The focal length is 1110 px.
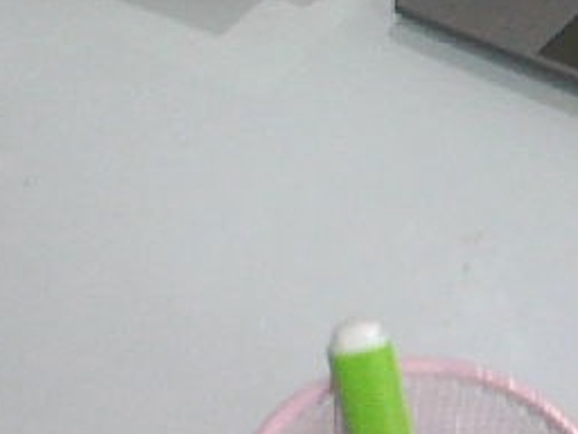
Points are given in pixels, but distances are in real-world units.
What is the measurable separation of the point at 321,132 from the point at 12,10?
0.186 metres

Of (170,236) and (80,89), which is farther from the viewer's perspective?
(80,89)

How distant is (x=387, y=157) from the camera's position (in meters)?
0.488

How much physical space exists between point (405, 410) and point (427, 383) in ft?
0.052

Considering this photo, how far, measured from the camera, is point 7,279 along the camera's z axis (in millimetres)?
440

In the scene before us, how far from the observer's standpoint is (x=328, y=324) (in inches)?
16.49

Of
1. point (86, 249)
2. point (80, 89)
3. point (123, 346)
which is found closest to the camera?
point (123, 346)

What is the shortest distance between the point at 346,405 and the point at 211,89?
0.289 meters

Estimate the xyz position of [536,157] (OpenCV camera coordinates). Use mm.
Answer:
(109, -26, 485)

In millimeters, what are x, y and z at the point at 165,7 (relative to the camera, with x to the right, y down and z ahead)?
(-63, -106, 579)

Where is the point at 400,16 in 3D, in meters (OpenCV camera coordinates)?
(0.057, -0.101, 0.567)

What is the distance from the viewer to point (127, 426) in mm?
388

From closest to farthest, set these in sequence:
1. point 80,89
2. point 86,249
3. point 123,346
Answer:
1. point 123,346
2. point 86,249
3. point 80,89

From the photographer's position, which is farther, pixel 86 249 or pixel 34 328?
pixel 86 249

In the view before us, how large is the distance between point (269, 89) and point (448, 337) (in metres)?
0.169

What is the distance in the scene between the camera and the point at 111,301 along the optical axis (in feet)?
1.411

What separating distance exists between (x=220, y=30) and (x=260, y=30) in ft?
0.066

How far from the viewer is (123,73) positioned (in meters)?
0.537

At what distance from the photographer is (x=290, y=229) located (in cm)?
45.7

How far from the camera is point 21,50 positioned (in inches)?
21.78

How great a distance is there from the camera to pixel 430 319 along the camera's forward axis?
16.49 inches

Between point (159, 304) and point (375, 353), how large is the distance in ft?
0.606

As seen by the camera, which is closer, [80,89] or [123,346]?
[123,346]
